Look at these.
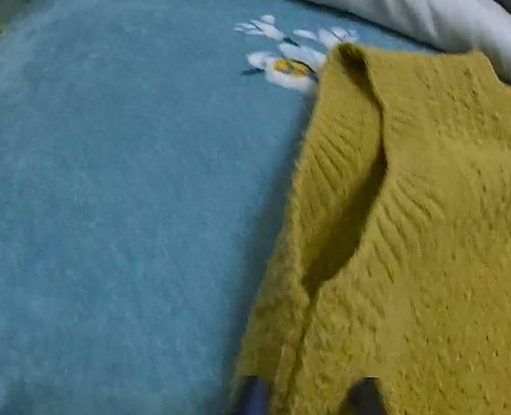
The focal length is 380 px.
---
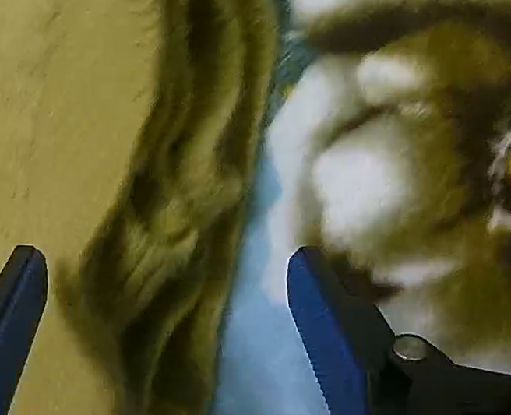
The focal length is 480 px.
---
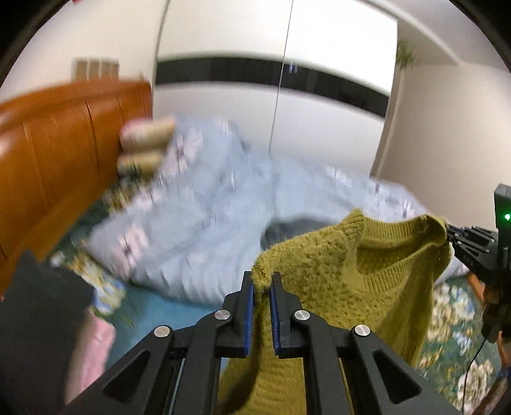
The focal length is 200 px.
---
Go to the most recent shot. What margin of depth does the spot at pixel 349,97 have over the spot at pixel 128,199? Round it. 0.53 meters.
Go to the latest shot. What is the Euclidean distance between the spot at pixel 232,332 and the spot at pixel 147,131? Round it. 1.10 meters.
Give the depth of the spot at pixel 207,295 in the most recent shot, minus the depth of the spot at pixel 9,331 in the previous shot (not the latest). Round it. 0.37 meters.
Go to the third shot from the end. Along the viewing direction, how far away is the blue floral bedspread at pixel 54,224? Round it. 0.17 meters.
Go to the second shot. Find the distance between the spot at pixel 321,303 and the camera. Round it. 0.10 meters.
